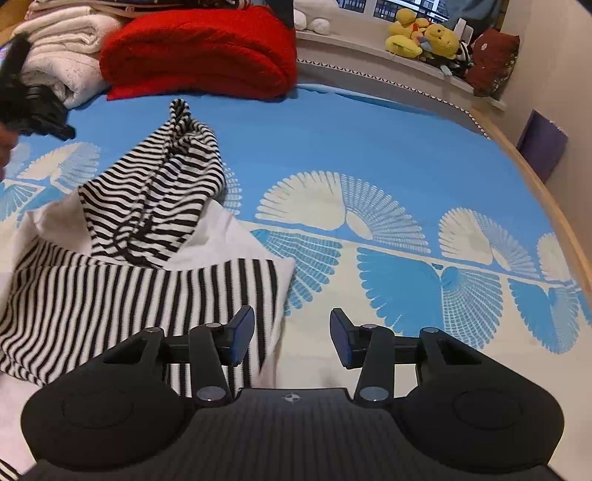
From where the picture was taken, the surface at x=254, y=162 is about 47.2 cm away.
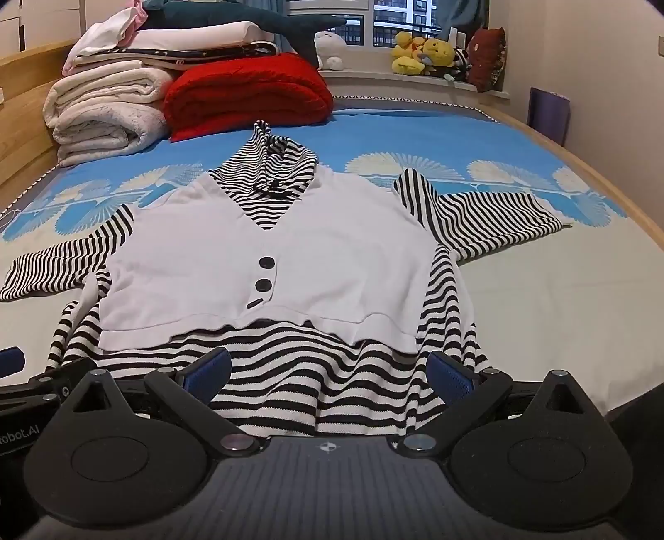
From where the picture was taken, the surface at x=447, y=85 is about 123.3 cm away.
